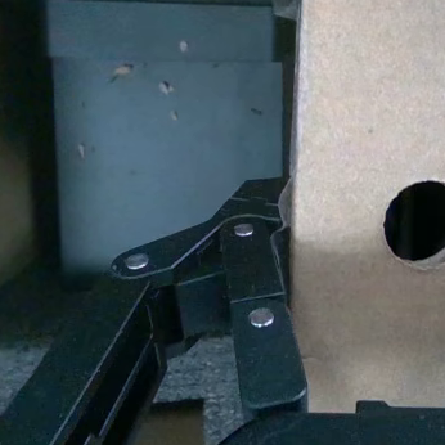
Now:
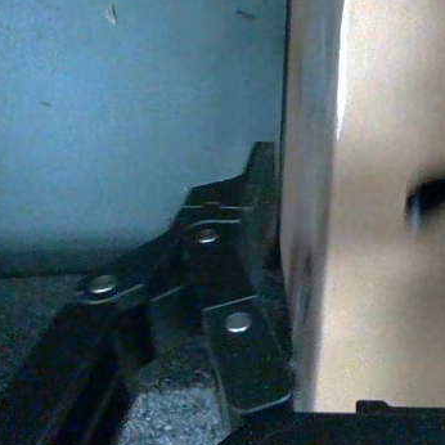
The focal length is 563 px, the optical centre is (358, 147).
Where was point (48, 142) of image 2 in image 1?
[133, 197]
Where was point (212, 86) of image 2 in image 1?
[236, 157]
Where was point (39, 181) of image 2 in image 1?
[127, 223]
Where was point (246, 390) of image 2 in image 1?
on the gripper
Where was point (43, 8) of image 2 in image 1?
[134, 114]
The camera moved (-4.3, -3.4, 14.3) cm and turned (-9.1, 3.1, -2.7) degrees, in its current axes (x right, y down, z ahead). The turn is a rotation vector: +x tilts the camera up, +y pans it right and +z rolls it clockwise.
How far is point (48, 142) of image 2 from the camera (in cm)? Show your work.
Match in image 1: (133, 197)
Lens distortion: small
Corrected for the turn = (133, 197) rotated by (9.1, -3.1, 2.7) degrees = (97, 96)
Shift in x = 97 − 48 = 49 px
Pixels from centre = 97 − 358 = -261 px
Depth = (focal length × move right − pixels from centre × move ahead) ÷ shift = (563 × (-4.3) − (-261) × 14.3) ÷ 49 = (-2420.9 − (-3732.3)) ÷ 49 = 1311.4 ÷ 49 = 26.8 cm
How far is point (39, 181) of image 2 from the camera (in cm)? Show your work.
Match in image 1: (127, 223)
Lens distortion: small
Corrected for the turn = (127, 223) rotated by (9.1, -3.1, 2.7) degrees = (91, 122)
Shift in y = 122 − 181 = -59 px
Pixels from centre = 122 − 147 = -25 px
Depth = (focal length × move down − pixels from centre × move ahead) ÷ shift = (563 × (-3.4) − (-25) × 14.3) ÷ (-59) = (-1914.2 − (-357.5)) ÷ (-59) = -1556.7 ÷ (-59) = 26.4 cm
